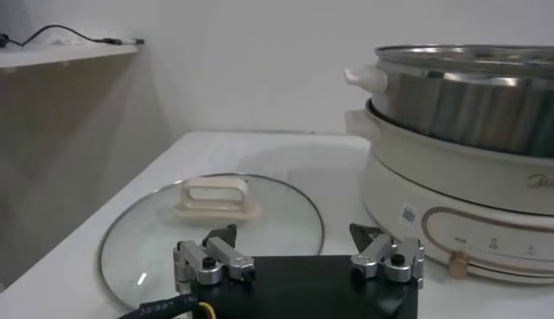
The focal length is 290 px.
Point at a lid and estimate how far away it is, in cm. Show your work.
Pixel: (196, 205)
Endpoints: (98, 262), (309, 199)
Span in pixels = sqrt((309 - 98)^2 + (262 - 199)^2) = 220 px
Physical span: about 28.6 cm
Distance from the camera = focal length * physical span / span in pixels = 290 * 28.6 / 220 = 37.7 cm
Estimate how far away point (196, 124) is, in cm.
73.3
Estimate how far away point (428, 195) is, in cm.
29.9
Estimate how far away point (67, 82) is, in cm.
70.5
